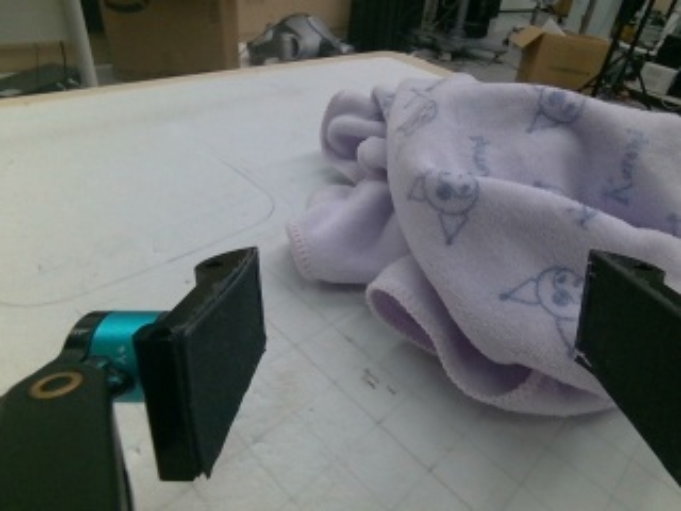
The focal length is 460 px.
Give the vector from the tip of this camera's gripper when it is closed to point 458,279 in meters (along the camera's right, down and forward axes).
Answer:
(0.021, 0.002, 0.045)

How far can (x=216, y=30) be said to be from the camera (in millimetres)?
2077

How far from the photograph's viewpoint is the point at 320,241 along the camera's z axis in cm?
21.2

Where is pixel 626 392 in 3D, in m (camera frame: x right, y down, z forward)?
(0.051, 0.024, 0.078)

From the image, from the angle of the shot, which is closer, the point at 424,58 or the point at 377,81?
the point at 377,81

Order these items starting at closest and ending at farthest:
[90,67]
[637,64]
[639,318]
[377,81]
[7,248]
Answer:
[639,318]
[7,248]
[377,81]
[90,67]
[637,64]

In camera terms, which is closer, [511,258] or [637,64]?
[511,258]

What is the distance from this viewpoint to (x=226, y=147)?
1.079ft

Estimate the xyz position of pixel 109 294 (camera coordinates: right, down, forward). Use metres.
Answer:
(-0.099, 0.017, 0.205)

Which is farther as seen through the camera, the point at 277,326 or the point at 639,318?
the point at 277,326

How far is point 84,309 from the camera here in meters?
0.197

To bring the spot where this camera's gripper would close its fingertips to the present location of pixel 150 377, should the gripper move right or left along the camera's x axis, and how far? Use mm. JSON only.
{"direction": "left", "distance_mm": 47}

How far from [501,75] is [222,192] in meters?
3.125

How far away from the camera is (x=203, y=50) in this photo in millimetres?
2134

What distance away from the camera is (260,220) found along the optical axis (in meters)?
0.261

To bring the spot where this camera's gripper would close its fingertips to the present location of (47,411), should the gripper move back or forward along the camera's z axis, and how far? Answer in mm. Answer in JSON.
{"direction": "back", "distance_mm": 53}

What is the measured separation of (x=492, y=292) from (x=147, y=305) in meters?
0.142

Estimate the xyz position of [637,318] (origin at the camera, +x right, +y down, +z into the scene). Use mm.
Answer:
(52, 11, 76)

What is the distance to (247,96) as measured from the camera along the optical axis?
1.363 ft

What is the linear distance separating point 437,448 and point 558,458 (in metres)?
0.044

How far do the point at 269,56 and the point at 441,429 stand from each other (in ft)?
8.384

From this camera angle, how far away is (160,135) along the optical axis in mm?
337

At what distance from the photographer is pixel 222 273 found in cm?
8.8

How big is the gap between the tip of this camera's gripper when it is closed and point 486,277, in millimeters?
52

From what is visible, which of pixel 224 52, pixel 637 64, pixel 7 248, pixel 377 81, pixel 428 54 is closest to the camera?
pixel 7 248

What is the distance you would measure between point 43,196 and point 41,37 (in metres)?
1.791

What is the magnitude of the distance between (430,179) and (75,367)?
0.126 m
